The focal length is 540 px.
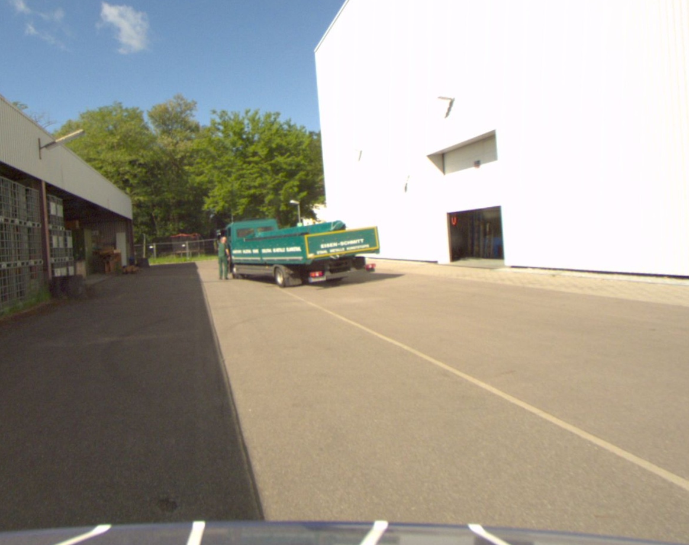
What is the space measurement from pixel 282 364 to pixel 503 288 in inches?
347

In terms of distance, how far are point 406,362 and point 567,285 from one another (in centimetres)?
829

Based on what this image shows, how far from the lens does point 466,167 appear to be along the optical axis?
2177 centimetres

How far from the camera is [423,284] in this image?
17.5 meters

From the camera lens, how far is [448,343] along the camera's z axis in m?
8.96

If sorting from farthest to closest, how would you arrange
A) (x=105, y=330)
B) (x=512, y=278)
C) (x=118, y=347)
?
(x=512, y=278) > (x=105, y=330) > (x=118, y=347)

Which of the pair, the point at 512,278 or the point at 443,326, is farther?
the point at 512,278

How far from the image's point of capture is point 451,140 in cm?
2105

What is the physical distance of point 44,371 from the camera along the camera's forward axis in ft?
22.5

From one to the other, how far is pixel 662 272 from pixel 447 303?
4.14 meters

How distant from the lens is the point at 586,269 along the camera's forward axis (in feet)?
50.2

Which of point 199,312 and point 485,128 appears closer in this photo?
point 199,312

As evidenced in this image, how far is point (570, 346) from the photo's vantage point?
833cm

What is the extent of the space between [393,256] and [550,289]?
542 inches

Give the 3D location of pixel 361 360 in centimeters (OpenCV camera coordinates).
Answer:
(14, 122, 783)

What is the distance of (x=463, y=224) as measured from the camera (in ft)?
89.5

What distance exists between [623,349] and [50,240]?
49.9ft

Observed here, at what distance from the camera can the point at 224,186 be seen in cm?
5250

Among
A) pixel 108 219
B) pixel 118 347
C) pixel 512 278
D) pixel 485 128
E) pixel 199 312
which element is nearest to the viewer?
pixel 118 347

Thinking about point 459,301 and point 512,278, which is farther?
point 512,278

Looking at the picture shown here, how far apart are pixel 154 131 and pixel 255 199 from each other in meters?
15.9

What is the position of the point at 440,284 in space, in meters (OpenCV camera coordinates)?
(2.51, 0.32, 17.01)

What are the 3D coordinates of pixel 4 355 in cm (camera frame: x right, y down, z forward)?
(-556, 141, 779)
